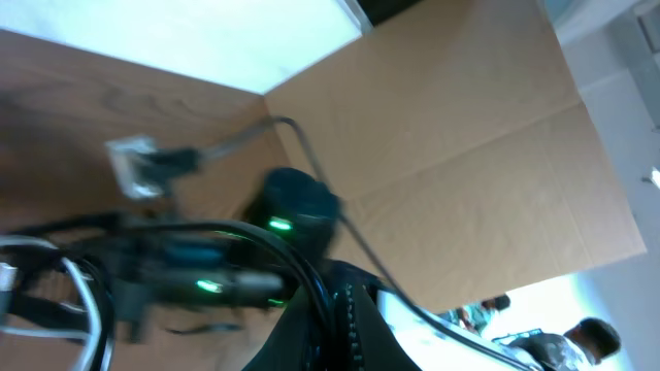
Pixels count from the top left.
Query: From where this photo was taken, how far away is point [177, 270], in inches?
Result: 9.2 in
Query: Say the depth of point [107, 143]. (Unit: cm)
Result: 50.1 cm
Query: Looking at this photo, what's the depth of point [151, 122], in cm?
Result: 59.6 cm
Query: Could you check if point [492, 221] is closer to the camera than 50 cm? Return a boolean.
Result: false
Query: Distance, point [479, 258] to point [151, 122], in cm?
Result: 83.8 cm
